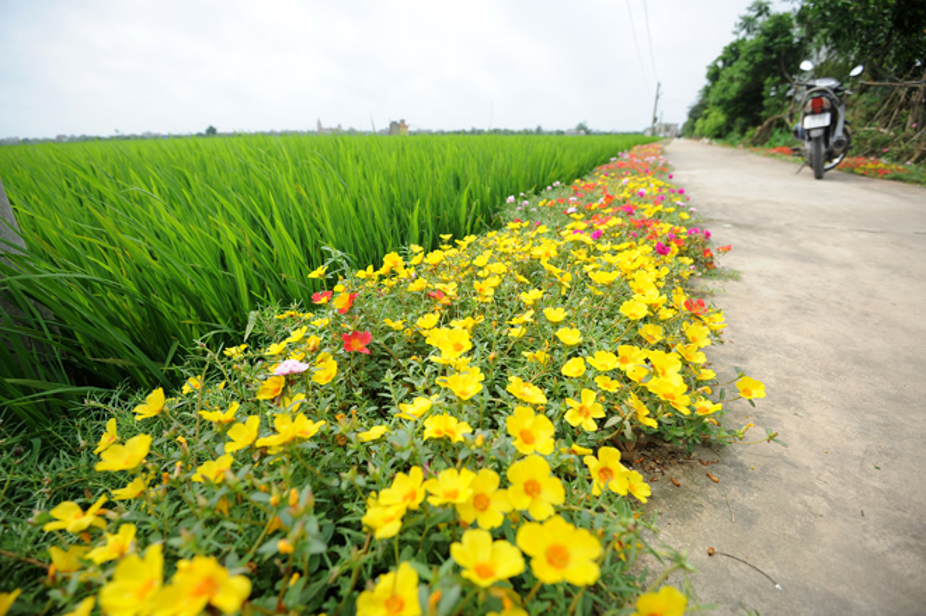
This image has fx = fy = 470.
Camera-to-parked motorcycle at (824, 121) range? Measure in cm.
About 440cm from the camera.

Camera-to-point at (912, 526) range? Measure in cm.
Roughly 110cm.

Depth of the point at (215, 316) from the viewer? Measure in cm.
About 150cm.

Of the point at (834, 463) and the point at (408, 483), which is a longer way from the camera?
The more distant is the point at (834, 463).

how far apart the point at (408, 483) and the parked motorcycle at (824, 121)
Measure in cm.
My estimate is 535cm.

